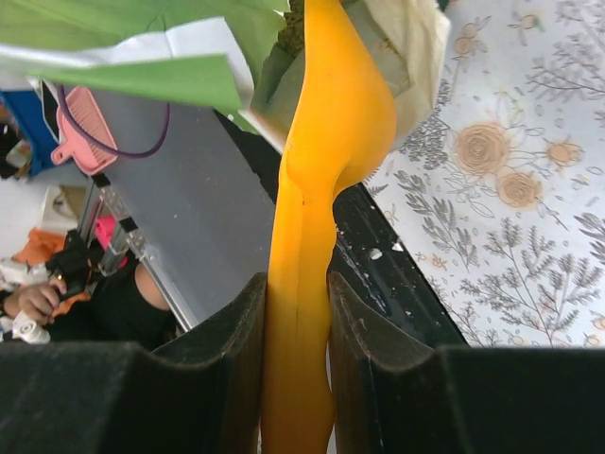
Tell me if point (562,230) is beyond 70 cm from the camera. True or false?

False

How far does the camera sit from point (46,139)? (Unit: cm) Just the number.

192.5

Need depth of point (60,317) from the camera. (Unit: cm) Just the number.

96.8

Which is further off, point (86,288) or point (295,314)?

point (86,288)

